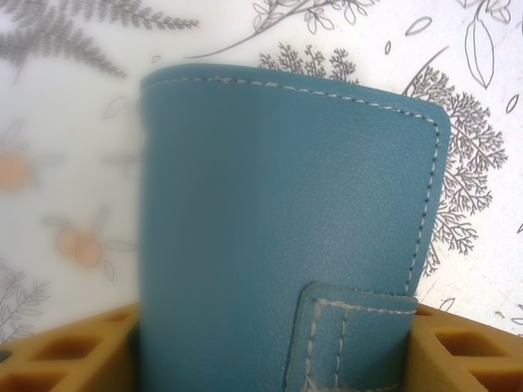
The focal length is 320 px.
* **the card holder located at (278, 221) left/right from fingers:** right: 2 mm
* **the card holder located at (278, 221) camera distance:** 63 mm
